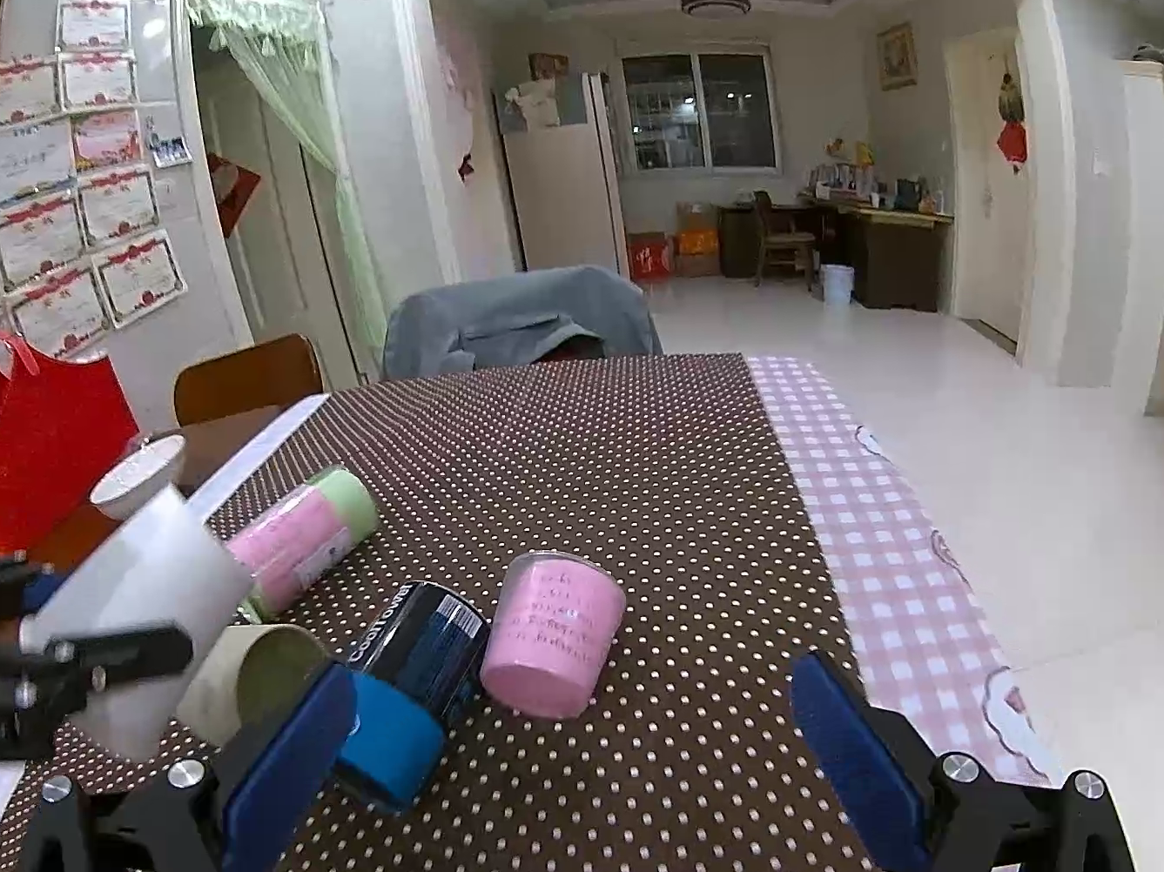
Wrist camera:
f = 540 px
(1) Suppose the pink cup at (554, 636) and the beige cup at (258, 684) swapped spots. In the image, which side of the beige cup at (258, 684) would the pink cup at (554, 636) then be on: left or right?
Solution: left
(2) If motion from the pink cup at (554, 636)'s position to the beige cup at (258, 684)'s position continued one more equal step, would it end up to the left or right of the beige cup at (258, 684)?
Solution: left
